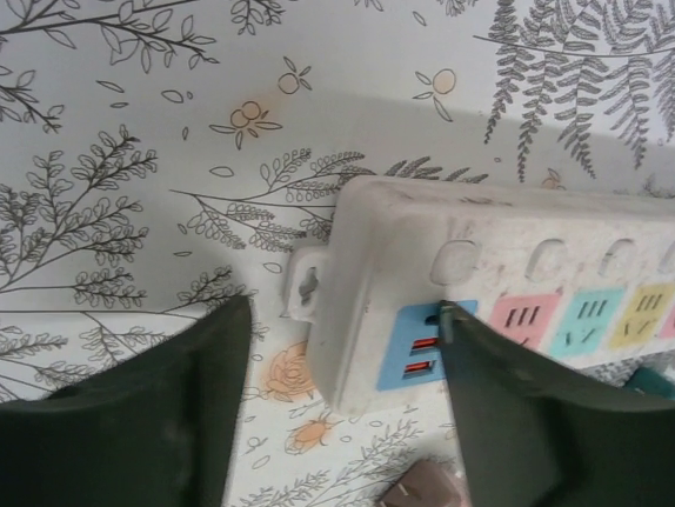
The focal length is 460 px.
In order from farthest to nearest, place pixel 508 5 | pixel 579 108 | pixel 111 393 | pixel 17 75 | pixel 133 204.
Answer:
pixel 579 108, pixel 508 5, pixel 133 204, pixel 17 75, pixel 111 393

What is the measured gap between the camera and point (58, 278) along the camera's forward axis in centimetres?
12.4

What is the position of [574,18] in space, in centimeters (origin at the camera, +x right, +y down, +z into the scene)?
(8.2, -8.2, 15.7)

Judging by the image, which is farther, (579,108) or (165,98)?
(579,108)

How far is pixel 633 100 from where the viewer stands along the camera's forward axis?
0.19 metres

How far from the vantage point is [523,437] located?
0.08 m

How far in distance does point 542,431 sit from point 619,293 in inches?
6.03

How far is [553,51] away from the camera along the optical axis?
16.0 centimetres

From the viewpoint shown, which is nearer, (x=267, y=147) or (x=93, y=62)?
(x=93, y=62)

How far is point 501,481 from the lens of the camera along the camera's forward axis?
3.45 inches

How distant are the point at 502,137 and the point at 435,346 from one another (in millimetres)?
80

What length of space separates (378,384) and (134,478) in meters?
0.10

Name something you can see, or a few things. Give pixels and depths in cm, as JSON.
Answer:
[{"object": "blue outlet", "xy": [420, 344], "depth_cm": 15.4}]

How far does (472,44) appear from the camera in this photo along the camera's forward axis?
0.14 metres

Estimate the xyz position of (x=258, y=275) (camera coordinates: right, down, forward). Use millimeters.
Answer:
(-26, 7, 151)

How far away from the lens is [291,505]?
0.22 metres

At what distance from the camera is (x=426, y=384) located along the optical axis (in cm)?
16.6
